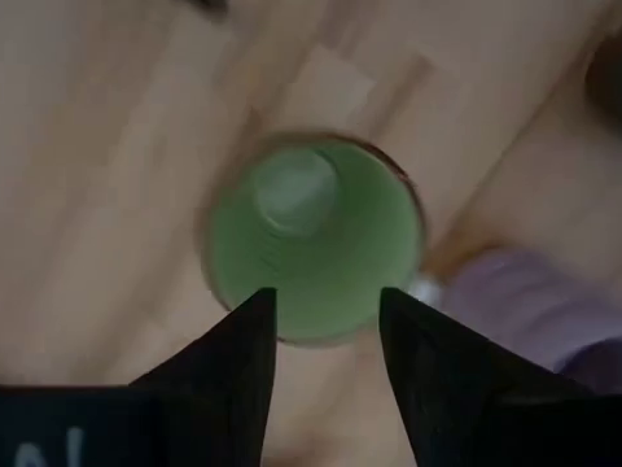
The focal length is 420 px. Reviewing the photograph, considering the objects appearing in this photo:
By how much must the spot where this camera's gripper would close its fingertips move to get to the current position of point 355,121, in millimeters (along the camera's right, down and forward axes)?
(20, -87, 141)

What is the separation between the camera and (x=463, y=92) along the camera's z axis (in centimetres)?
25.2

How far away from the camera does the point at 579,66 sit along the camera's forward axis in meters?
0.25

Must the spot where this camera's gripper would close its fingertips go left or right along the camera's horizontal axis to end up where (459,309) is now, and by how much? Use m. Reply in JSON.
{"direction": "right", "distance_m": 0.086}

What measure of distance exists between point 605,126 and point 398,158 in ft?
0.44

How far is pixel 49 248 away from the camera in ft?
0.84

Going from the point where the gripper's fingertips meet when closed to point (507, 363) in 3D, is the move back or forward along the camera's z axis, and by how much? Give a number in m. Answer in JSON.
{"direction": "back", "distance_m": 0.043}

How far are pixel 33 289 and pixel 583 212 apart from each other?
1.205ft

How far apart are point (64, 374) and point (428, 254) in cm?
26.5

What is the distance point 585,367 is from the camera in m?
0.24

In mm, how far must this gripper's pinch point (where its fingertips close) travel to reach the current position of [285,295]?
31

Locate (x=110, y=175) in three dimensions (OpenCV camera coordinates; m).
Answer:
(-0.119, -0.034, 0.246)

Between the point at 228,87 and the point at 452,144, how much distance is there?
139mm

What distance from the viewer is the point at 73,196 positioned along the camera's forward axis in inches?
9.74

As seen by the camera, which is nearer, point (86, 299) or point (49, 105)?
point (49, 105)

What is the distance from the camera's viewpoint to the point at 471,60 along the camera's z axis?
9.71 inches

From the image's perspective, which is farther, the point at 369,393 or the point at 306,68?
the point at 369,393

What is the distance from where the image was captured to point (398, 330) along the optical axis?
0.299 ft

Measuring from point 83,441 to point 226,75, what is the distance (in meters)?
0.23

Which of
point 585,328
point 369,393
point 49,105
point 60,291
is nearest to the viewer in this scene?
point 585,328

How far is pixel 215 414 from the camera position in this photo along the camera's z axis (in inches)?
2.07

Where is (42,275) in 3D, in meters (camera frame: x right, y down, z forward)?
(-0.172, 0.027, 0.261)

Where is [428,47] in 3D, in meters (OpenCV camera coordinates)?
(0.067, -0.106, 0.242)

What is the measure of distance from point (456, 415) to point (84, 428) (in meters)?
0.06

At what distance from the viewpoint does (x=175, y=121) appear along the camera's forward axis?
240 millimetres

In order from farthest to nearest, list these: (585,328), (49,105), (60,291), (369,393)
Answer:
(369,393)
(60,291)
(49,105)
(585,328)

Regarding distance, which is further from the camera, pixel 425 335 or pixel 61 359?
pixel 61 359
